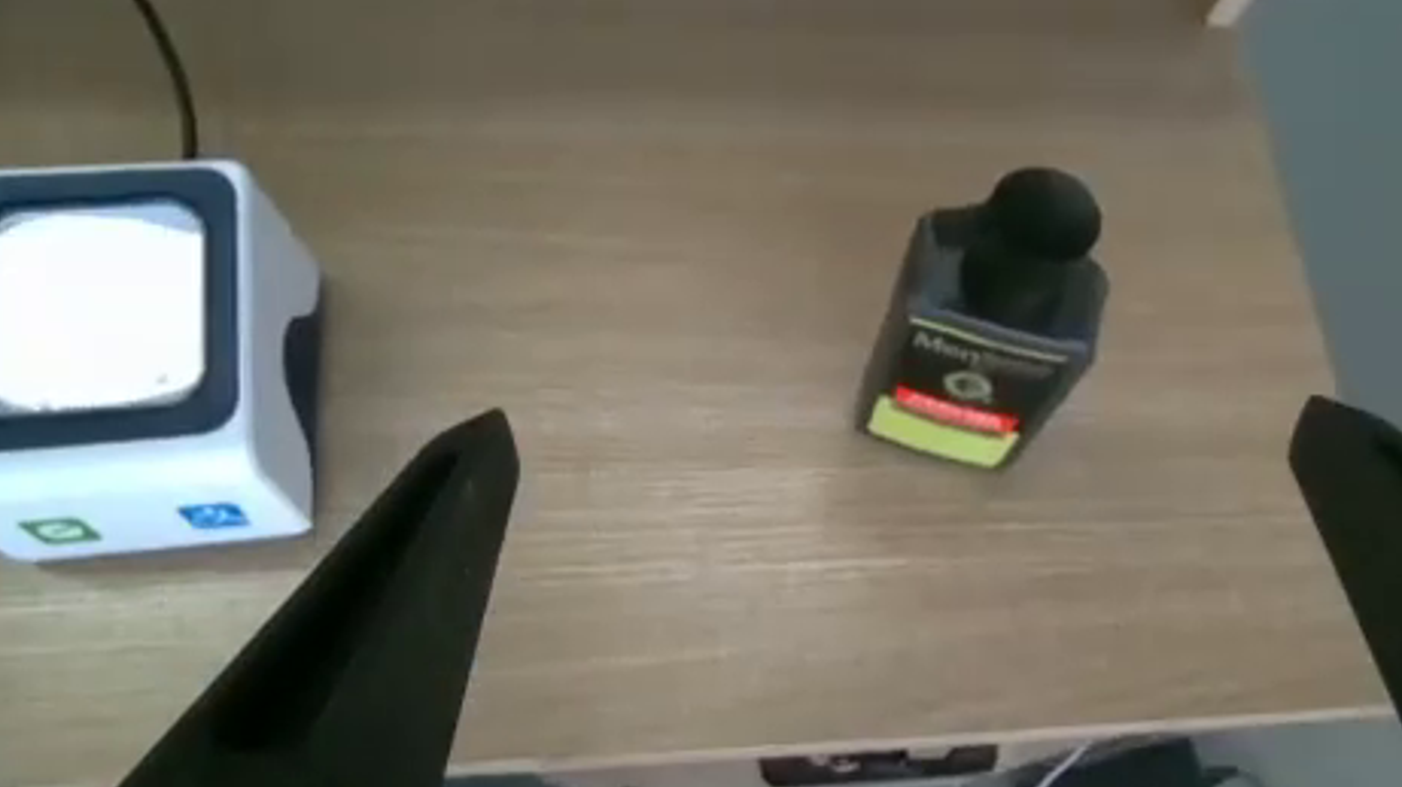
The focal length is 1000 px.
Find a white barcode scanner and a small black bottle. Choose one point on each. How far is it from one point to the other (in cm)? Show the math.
White barcode scanner: at (111, 341), depth ~ 30.4 cm
Small black bottle: at (986, 341), depth ~ 30.7 cm
Difference across the image ~ 27.1 cm
Depth difference = 30.7 - 30.4 = 0.3 cm
Distance = sqrt(difference across the image**2 + depth difference**2) = sqrt(27.1**2 + 0.3**2) = 27.1 cm
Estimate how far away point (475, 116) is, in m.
0.427
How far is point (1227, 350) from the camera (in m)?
0.440
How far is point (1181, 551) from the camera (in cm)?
40.1
